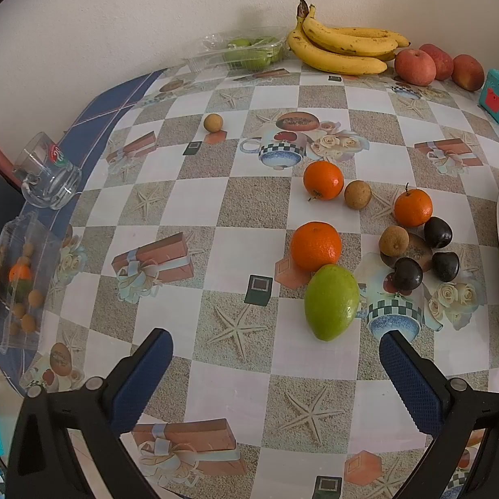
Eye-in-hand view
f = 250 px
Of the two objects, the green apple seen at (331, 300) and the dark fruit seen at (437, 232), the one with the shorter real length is the dark fruit.
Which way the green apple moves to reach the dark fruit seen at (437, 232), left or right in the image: right.
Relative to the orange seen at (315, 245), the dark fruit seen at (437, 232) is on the right in the image.
